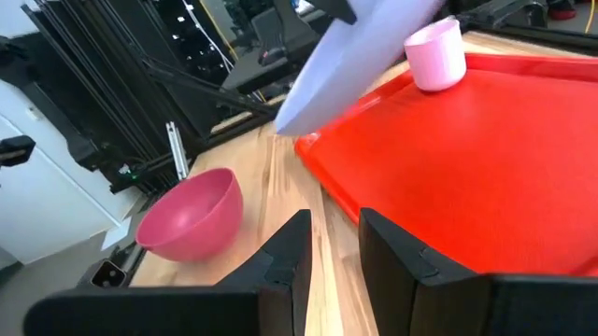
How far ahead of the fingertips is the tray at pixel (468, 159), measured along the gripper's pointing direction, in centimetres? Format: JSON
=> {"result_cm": 23.9}
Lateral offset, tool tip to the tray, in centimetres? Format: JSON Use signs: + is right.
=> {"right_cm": 17.9}
